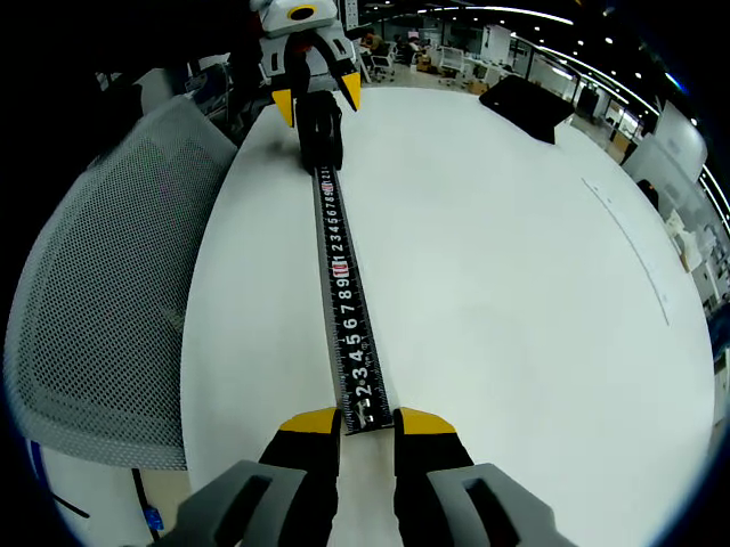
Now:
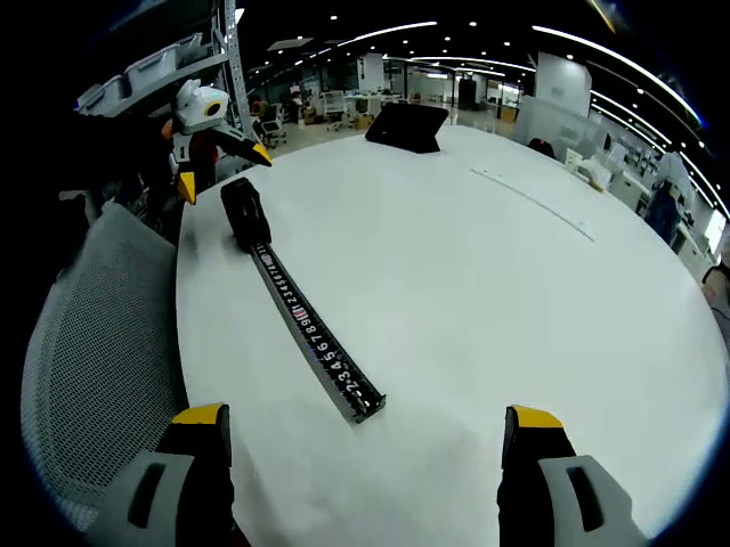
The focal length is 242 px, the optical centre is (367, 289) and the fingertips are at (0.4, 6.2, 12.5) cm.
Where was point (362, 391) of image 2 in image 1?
[372, 402]
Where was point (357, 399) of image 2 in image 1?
[361, 411]
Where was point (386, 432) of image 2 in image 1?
[379, 462]
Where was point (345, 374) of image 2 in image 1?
[362, 371]
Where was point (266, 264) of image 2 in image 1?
[324, 194]
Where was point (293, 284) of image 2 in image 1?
[346, 228]
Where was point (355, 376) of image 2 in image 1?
[372, 380]
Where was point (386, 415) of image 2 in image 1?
[386, 441]
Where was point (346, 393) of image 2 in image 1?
[352, 397]
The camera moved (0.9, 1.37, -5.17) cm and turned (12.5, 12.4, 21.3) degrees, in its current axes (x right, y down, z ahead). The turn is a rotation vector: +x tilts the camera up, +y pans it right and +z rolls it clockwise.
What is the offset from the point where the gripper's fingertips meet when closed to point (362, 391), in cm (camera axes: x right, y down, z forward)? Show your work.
Match in image 1: (372, 402)
Lens distortion: small
Corrected for the turn = (372, 402) rotated by (-12.5, -12.4, -21.3) degrees = (375, 473)
Shift in y = 473 - 391 = 82 px
Pixels from centre = 473 - 289 = 184 px
Depth = (focal length · move down - pixels from centre · move ahead) / shift = (242 · 1.37 - 184 · (-5.17)) / 82 = (331.54 - (-951.28)) / 82 = 1282.82 / 82 = 15.6 cm
Right of the camera ≈ -0.3 cm
Down from the camera ≈ 7.0 cm
Offset = (right, down, depth) - fingertips = (-0.3, 7.0, 15.6) - (0.4, 6.2, 12.5) = (-0.7, 0.8, 3.1) cm
Is that point where the fingertips would close? no
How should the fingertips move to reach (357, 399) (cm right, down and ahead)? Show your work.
Match in image 1: (361, 411)
Lens distortion: small
Corrected for the turn = (361, 411) rotated by (-12.5, -12.4, -21.3) degrees = (367, 490)
Shift in y = 490 - 399 = 91 px
Pixels from centre = 490 - 289 = 201 px
Depth = (focal length · move down - pixels from centre · move ahead) / shift = (242 · 1.37 - 201 · (-5.17)) / 91 = (331.54 - (-1039.17)) / 91 = 1370.71 / 91 = 15.1 cm
Right of the camera ≈ -0.7 cm
Down from the camera ≈ 7.4 cm
Offset = (right, down, depth) - fingertips = (-0.7, 7.4, 15.1) - (0.4, 6.2, 12.5) = (-1.1, 1.2, 2.6) cm
Is that point where the fingertips would close? no
